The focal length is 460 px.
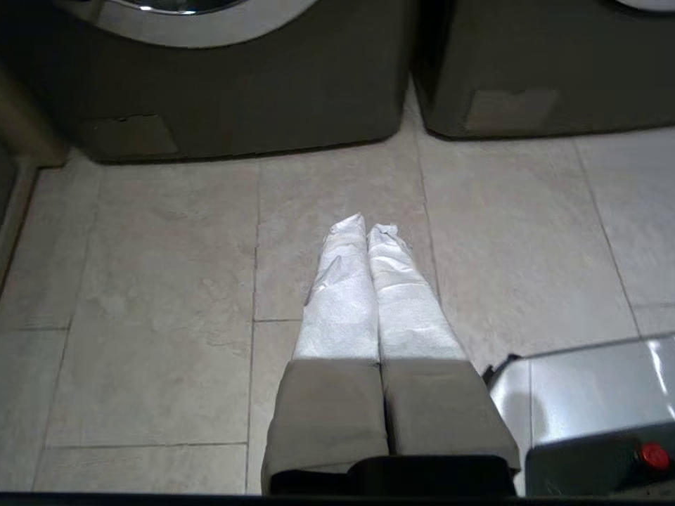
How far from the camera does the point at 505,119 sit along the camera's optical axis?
3.128 feet

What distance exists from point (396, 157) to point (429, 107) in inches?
4.85

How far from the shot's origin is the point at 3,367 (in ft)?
2.621

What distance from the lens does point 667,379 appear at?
533mm

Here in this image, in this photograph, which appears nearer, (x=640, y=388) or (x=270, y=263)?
(x=640, y=388)

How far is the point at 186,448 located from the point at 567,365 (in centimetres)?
58.7

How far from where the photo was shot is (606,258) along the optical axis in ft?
2.922

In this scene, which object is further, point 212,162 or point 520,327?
point 212,162

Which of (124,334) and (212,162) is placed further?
(212,162)

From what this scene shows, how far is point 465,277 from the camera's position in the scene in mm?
875

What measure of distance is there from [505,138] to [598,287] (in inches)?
14.67

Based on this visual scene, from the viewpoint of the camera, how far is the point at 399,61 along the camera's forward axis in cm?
82.4

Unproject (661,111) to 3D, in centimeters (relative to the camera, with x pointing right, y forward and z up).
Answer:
(67.1, 97.1, 29.4)

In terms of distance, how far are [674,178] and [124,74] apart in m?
1.094

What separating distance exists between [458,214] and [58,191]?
0.849 metres

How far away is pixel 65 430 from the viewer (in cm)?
75.1

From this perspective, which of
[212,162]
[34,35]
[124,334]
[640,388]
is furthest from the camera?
[212,162]

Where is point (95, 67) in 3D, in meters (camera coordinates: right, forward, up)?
(-0.408, 0.755, 0.312)

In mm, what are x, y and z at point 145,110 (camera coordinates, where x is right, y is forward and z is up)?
(-362, 849, 268)

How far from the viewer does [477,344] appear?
81.8cm

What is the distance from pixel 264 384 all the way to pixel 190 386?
0.420 feet

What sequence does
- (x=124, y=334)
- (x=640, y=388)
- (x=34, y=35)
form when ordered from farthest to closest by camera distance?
(x=124, y=334) > (x=34, y=35) > (x=640, y=388)

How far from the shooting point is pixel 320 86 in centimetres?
83.8
